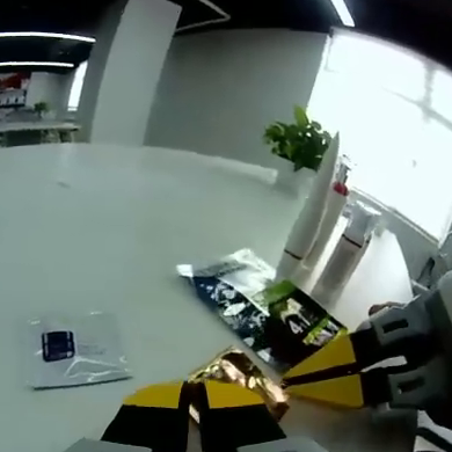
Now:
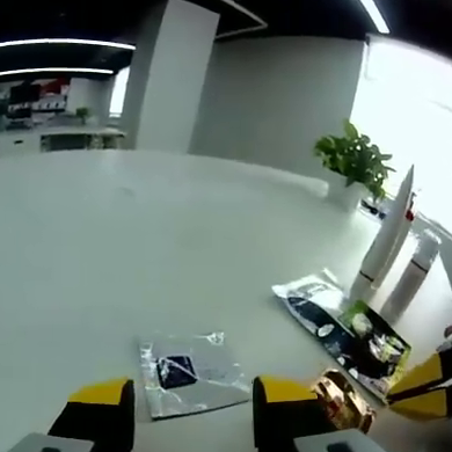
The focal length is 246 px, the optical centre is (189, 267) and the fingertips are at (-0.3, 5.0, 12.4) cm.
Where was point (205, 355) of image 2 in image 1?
[90, 331]
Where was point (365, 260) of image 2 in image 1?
[290, 237]
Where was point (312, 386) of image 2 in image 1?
[206, 367]
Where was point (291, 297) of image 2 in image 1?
[198, 276]
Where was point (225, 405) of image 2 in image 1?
[106, 380]
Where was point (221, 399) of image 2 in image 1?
[101, 373]
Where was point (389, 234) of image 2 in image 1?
[315, 208]
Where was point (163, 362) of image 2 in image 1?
[49, 337]
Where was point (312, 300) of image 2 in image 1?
[223, 279]
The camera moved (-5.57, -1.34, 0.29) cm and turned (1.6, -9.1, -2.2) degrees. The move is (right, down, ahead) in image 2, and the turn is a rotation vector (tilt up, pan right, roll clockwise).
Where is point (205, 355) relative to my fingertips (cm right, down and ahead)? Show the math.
In image 1: (90, 331)
Lens distortion: too large to triangulate
Depth ~ 16.2 cm
Right of the camera ~ 1.1 cm
Down from the camera ~ 6.0 cm
From the fingertips = (right, down, depth) - fingertips = (1.1, 6.0, 16.2) - (-0.3, 5.0, 12.4) = (1.4, 1.0, 3.8) cm
Between the fingers? no
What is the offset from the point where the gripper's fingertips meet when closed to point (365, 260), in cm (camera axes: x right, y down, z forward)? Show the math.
In image 1: (290, 237)
Lens distortion: too large to triangulate
Depth ~ 24.6 cm
Right of the camera ~ 21.6 cm
Down from the camera ~ -0.9 cm
From the fingertips = (right, down, depth) - fingertips = (21.6, -0.9, 24.6) - (-0.3, 5.0, 12.4) = (21.9, -5.9, 12.2) cm
Between the fingers? no
